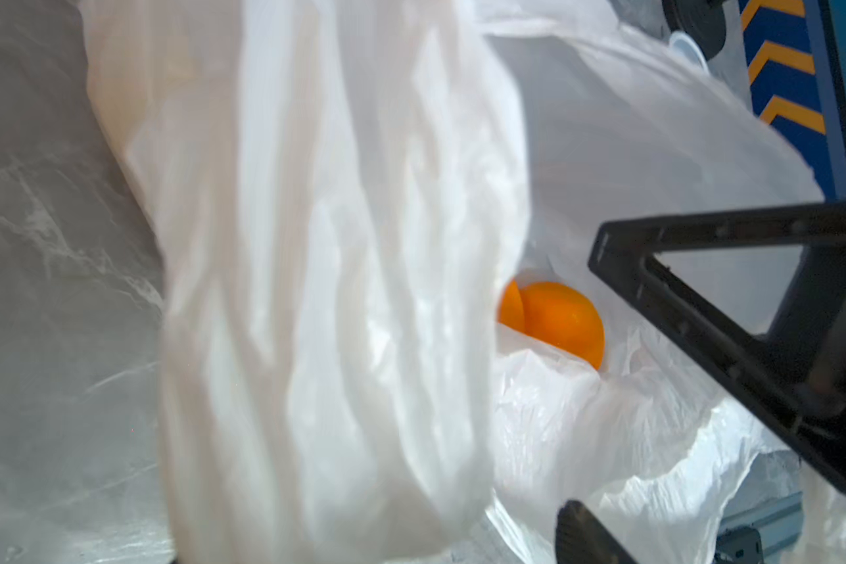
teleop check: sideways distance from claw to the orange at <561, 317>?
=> right by 10.9 centimetres
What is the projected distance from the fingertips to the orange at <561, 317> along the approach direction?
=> 19.0 centimetres
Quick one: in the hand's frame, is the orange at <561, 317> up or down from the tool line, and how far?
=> down by 6.8 centimetres
